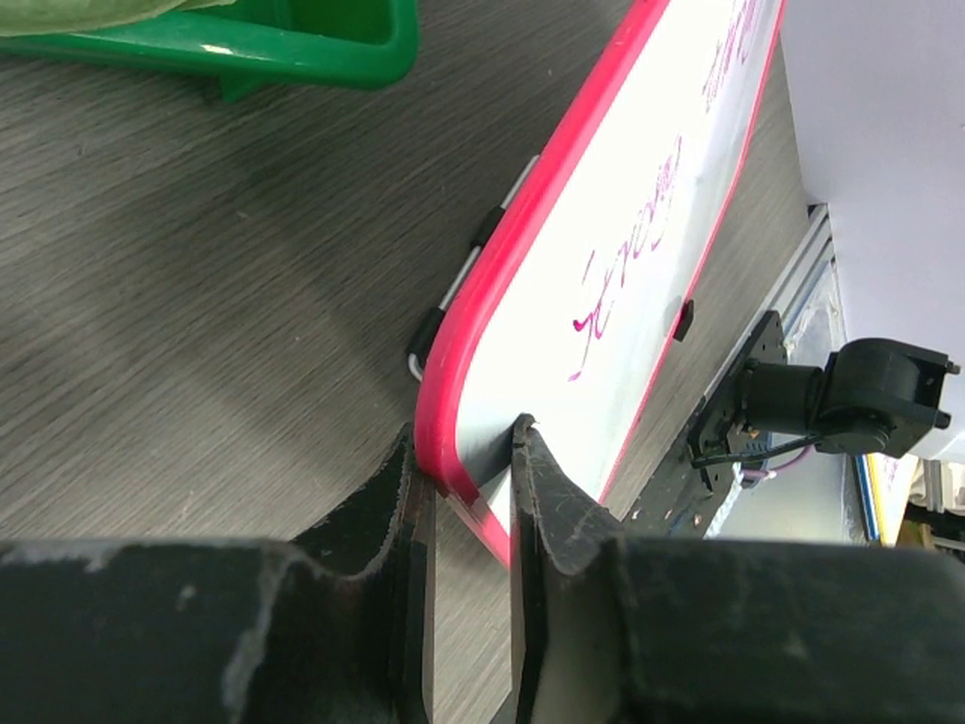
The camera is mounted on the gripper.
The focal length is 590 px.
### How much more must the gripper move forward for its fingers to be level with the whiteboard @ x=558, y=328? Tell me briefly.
About 0.8 in, forward only.

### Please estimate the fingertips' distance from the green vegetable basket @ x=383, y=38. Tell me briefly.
Looks like 5.5 in.

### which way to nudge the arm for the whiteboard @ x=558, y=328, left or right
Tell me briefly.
Confirmed: right.

